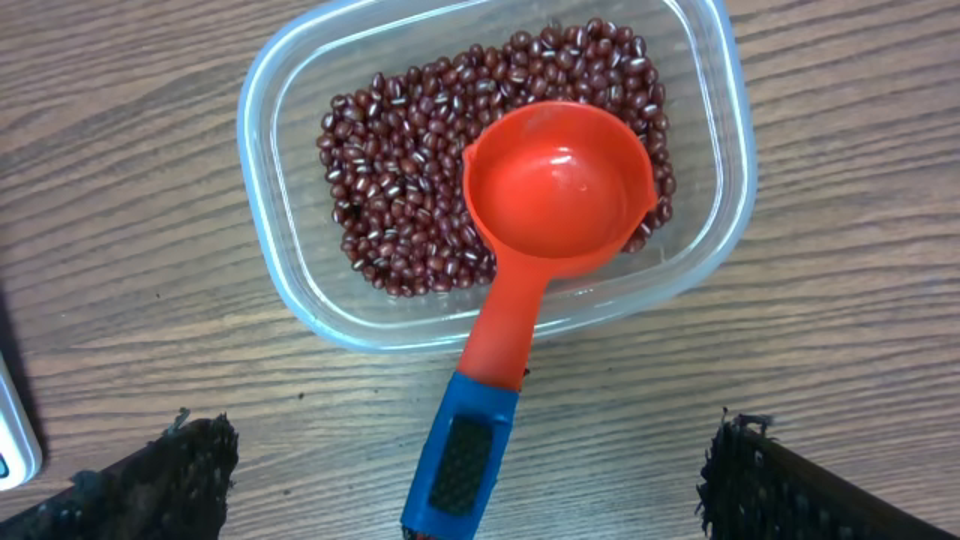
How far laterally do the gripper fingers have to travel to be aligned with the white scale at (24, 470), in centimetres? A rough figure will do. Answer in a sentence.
It's 23 centimetres to the left.
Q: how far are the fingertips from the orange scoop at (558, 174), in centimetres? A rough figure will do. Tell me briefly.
Estimated at 12 centimetres.
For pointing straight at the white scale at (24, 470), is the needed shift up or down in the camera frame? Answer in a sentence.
The answer is down.
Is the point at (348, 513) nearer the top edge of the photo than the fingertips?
No.
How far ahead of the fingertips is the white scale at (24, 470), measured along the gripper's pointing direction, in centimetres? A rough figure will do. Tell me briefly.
Something like 10 centimetres.
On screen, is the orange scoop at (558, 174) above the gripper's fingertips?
Yes.
